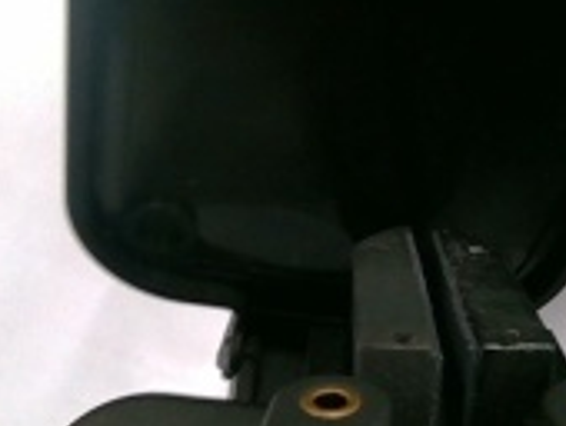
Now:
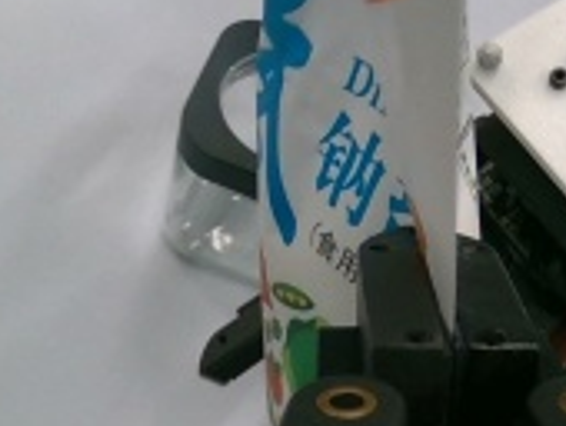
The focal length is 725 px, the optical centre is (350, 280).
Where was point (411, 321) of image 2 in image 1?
on the gripper
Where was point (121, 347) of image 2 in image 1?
out of view
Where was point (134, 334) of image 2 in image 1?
out of view
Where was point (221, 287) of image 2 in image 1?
out of view
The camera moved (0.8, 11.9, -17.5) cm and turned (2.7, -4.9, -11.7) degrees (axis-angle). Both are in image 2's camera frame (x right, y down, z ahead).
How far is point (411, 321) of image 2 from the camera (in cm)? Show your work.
Match in image 1: it moves with the camera, so can't triangulate
Estimated depth ≈ 8.8 cm
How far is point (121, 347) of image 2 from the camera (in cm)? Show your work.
Match in image 1: out of view, so can't triangulate
Estimated depth ≈ 29.2 cm
